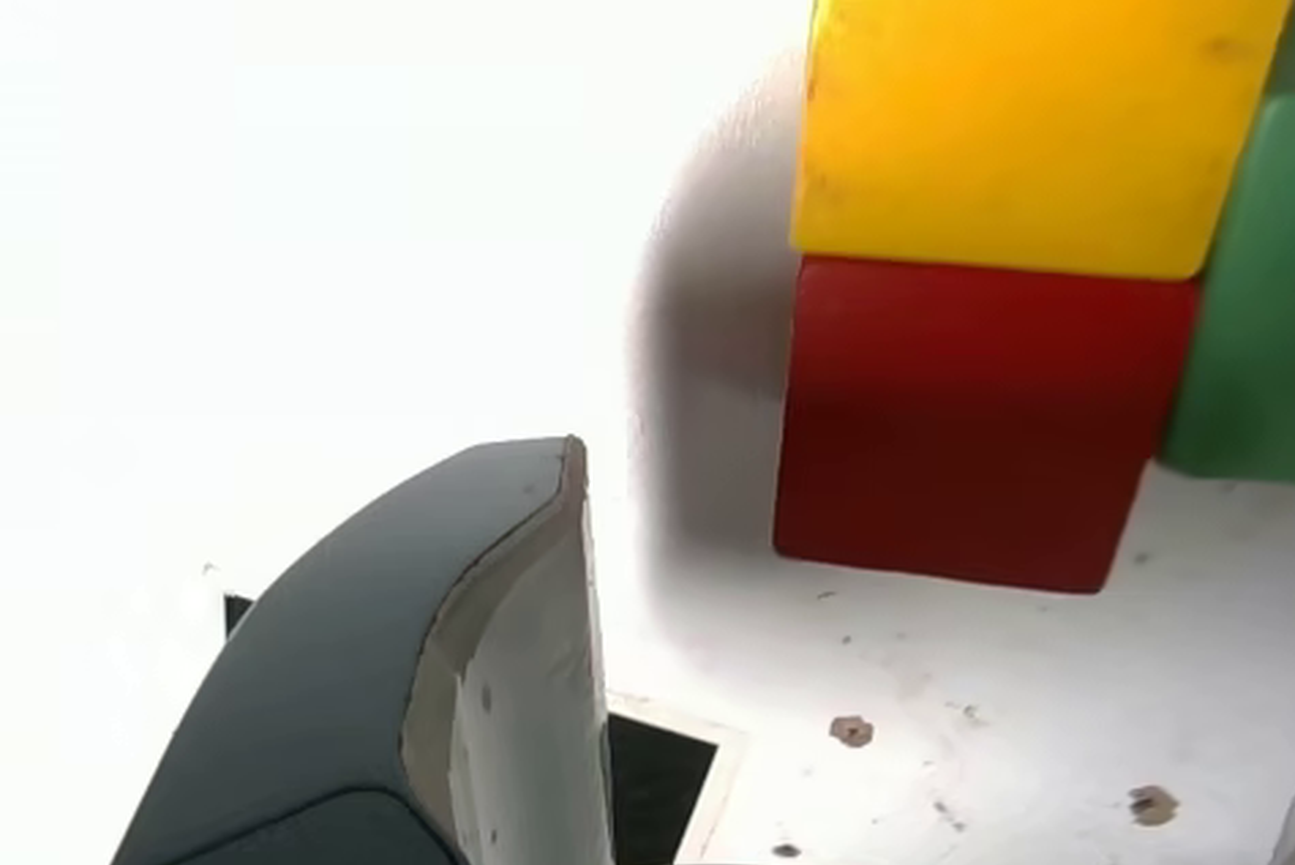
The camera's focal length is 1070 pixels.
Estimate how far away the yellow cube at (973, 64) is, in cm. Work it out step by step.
Real span ≈ 4.0 cm
Edges: (810, 52), (1261, 87)
Span in the image = √((1261 − 810)² + (87 − 52)²) = 452 px
Depth = focal length × real span / span in the image = 1070 × 4.0 / 452 = 9.5 cm
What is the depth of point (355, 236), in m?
0.169
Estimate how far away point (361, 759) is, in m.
0.078
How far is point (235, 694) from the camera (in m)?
0.086
